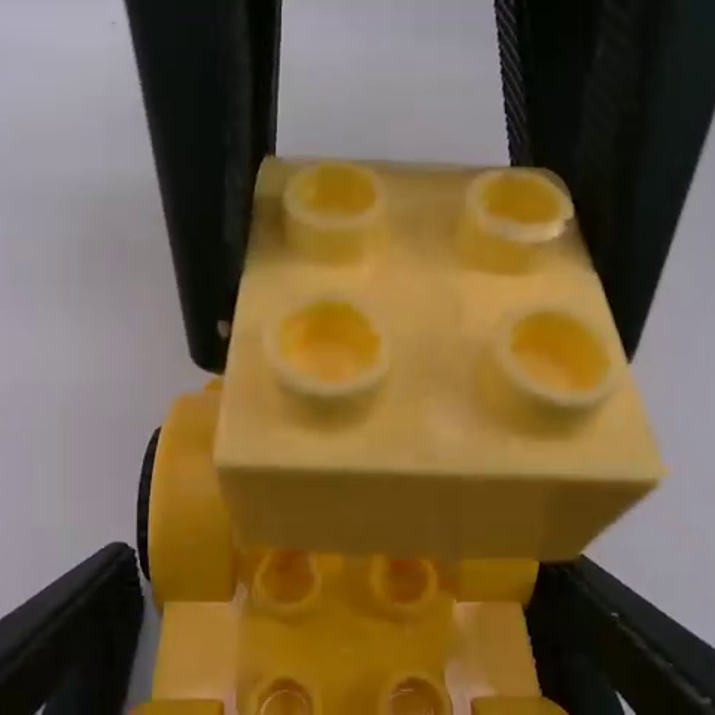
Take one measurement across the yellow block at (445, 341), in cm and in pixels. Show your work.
Actual size ≈ 3.9 cm
Endpoints: (433, 555), (455, 169)
Size in the image = √((455 - 433)² + (555 - 169)²) = 387 px
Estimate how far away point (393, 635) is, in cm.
6.9
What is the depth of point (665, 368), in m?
0.139
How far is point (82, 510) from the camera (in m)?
0.109
